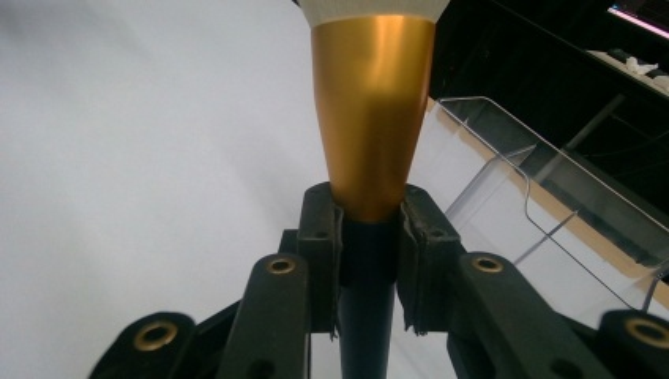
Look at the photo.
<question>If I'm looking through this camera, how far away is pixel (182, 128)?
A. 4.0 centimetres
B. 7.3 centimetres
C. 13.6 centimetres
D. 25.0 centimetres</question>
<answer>D.</answer>
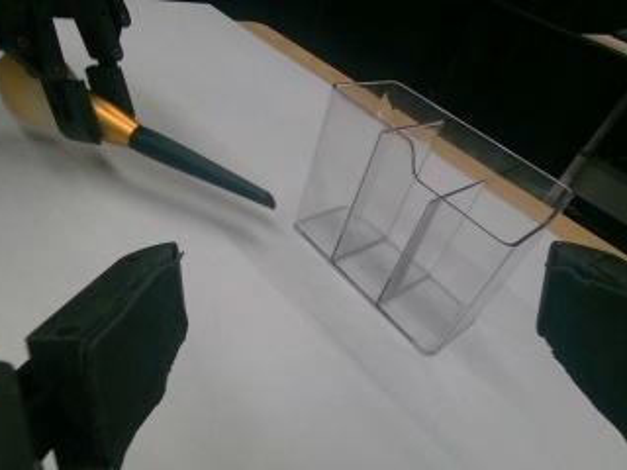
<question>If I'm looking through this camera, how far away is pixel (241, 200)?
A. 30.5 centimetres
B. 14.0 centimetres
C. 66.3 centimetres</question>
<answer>A.</answer>
